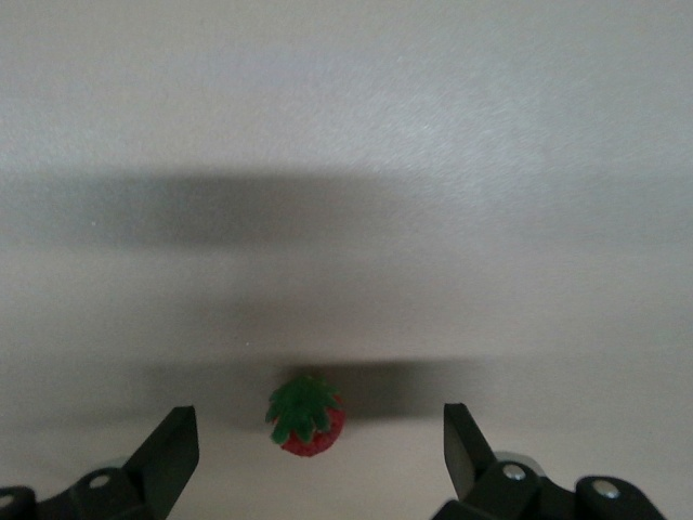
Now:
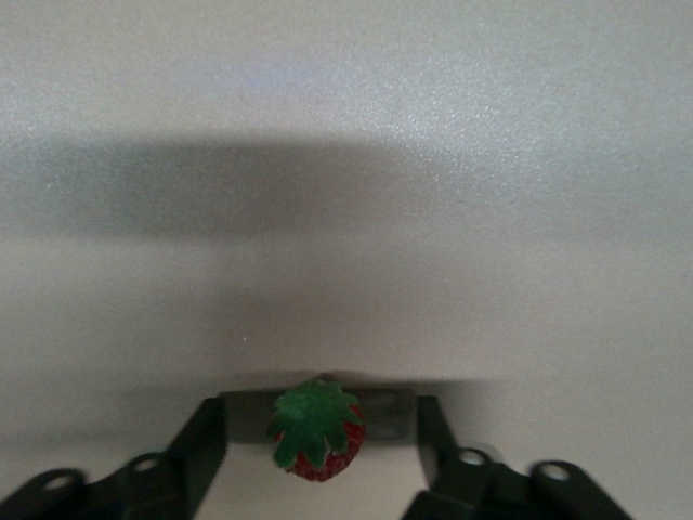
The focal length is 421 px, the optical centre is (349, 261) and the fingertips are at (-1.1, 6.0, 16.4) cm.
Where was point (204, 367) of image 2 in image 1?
[217, 355]
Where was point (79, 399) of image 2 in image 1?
[107, 385]
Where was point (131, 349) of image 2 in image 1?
[153, 342]
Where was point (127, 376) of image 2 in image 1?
[149, 365]
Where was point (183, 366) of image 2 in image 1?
[198, 355]
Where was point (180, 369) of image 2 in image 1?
[196, 358]
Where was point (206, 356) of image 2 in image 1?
[219, 347]
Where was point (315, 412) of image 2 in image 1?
[304, 400]
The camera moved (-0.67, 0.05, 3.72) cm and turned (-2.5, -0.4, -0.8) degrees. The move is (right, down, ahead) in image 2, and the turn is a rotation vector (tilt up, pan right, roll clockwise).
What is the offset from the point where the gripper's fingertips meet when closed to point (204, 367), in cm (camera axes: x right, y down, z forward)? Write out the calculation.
Match in image 1: (217, 355)
Lens distortion: small, but the parallax is too slight for a reliable depth
Estimated depth ≈ 14.6 cm
Right of the camera = (x - centre x) * depth / focal length = (204 - 349) * 14.6 / 421 = -5.0 cm
Down from the camera = (y - centre y) * depth / focal length = (367 - 261) * 14.6 / 421 = 3.7 cm
From the fingertips = (right, down, depth) - fingertips = (-5.0, 3.7, 14.6) - (-1.1, 6.0, 16.4) = (-3.9, -2.3, -1.8) cm
Would closing now pinch that exact spot? no
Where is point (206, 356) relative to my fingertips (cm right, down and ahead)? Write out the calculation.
Match in image 1: (219, 347)
Lens distortion: small, but the parallax is too slight for a reliable depth
Estimated depth ≈ 14.5 cm
Right of the camera = (x - centre x) * depth / focal length = (206 - 349) * 14.5 / 421 = -4.9 cm
Down from the camera = (y - centre y) * depth / focal length = (356 - 261) * 14.5 / 421 = 3.3 cm
From the fingertips = (right, down, depth) - fingertips = (-4.9, 3.3, 14.5) - (-1.1, 6.0, 16.4) = (-3.8, -2.7, -1.9) cm
Would closing now pinch that exact spot? no
